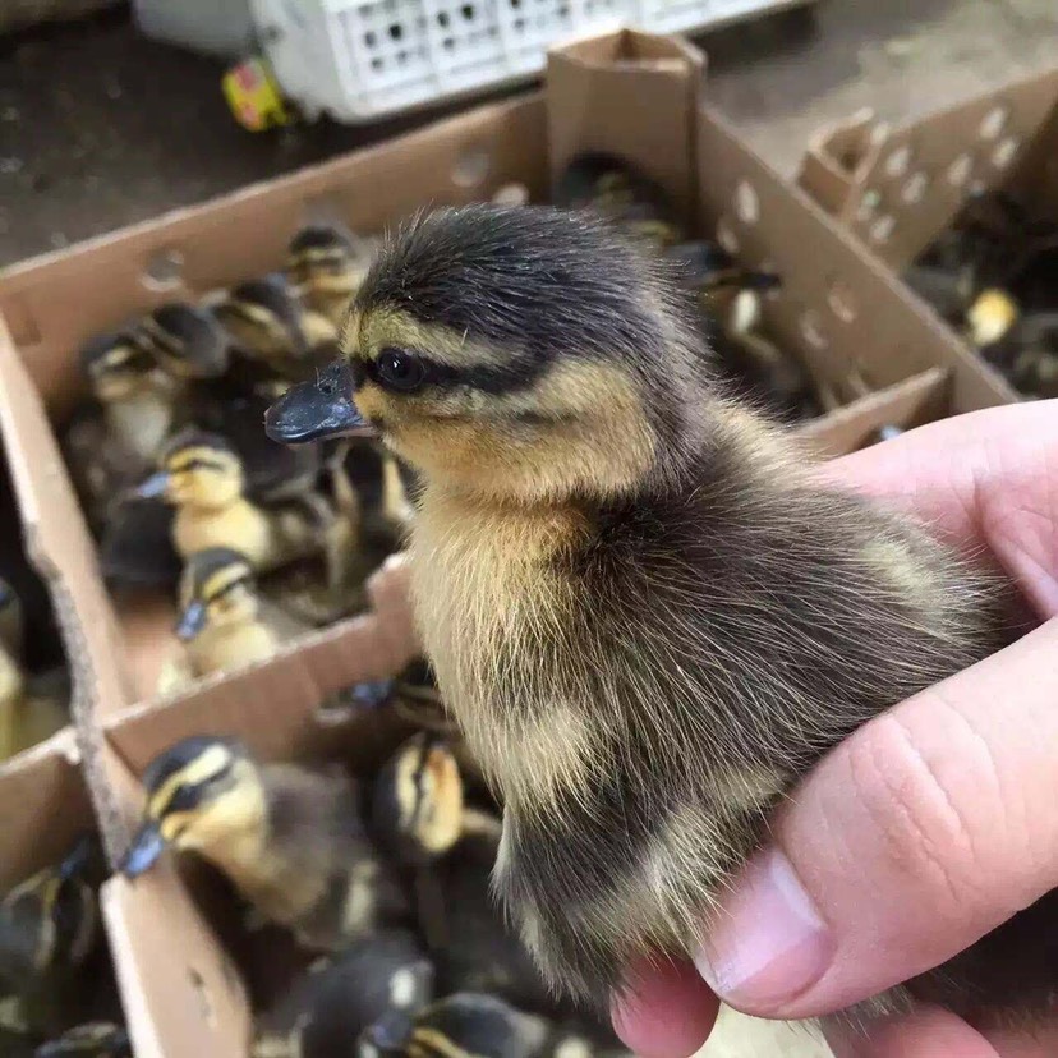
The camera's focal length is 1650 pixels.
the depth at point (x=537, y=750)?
roughly 16.5 centimetres
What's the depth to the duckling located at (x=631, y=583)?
roughly 16.2 centimetres
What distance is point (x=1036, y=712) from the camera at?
roughly 15.3 centimetres
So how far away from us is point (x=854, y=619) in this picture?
roughly 16.4 centimetres
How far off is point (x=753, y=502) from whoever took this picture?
roughly 16.9 centimetres
